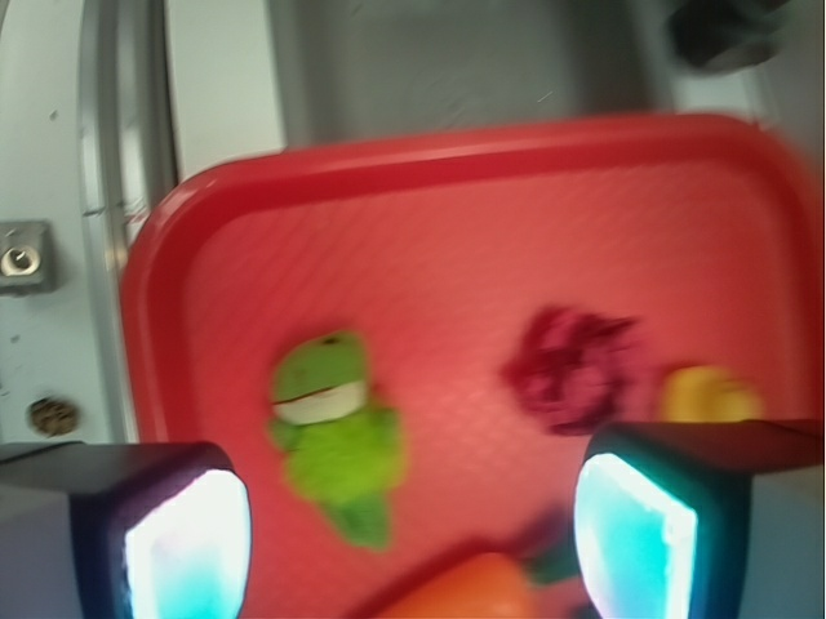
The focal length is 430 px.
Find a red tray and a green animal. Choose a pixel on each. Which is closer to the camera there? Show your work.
Red tray: pixel (429, 244), depth ≈ 17.8 cm
Green animal: pixel (340, 437), depth ≈ 14.6 cm
Depths: 14.6 < 17.8
Closer: green animal
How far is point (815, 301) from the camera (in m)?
0.175
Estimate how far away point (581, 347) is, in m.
0.155
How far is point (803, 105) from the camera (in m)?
0.181
